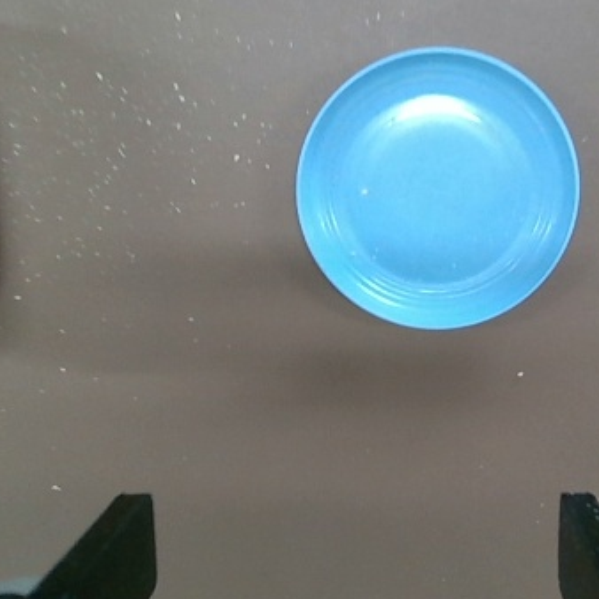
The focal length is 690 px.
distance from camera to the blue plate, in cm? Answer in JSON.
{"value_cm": 49.7}
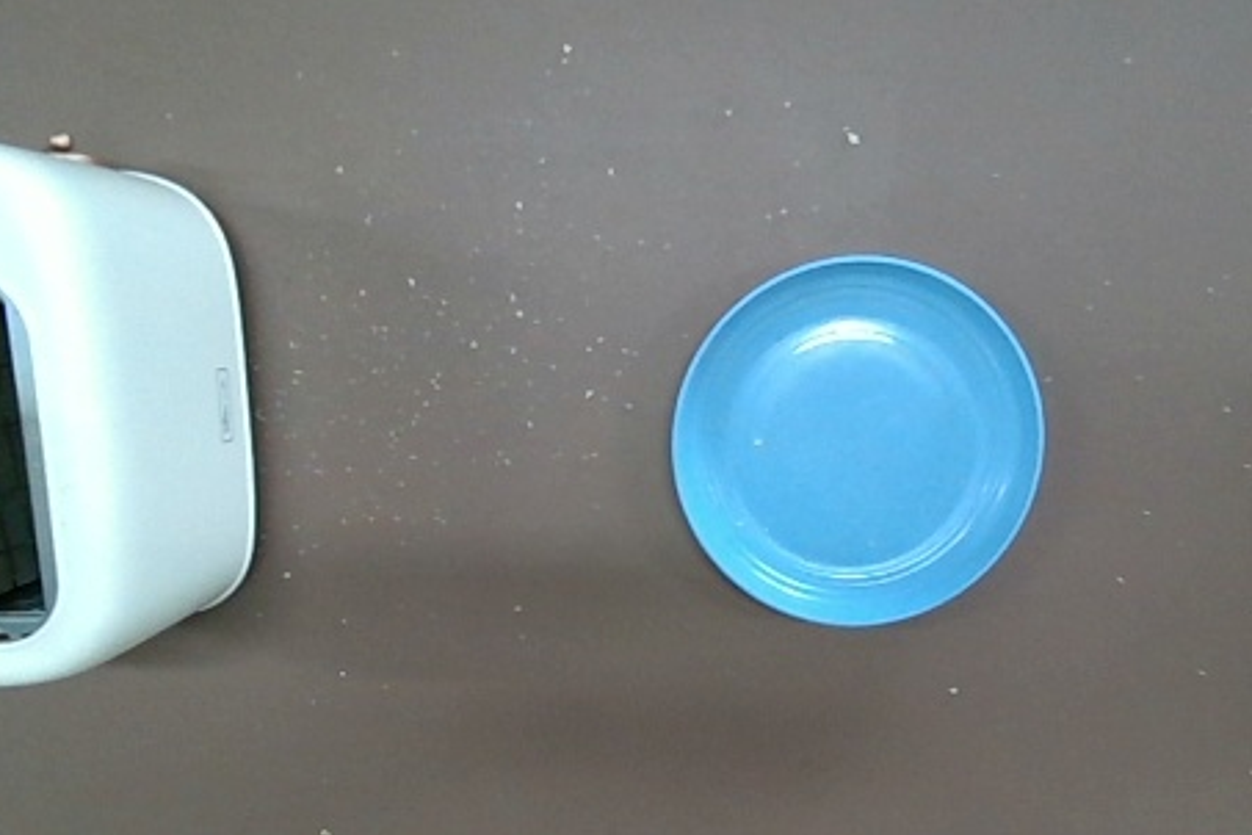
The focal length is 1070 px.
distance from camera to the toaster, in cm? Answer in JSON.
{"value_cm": 41.4}
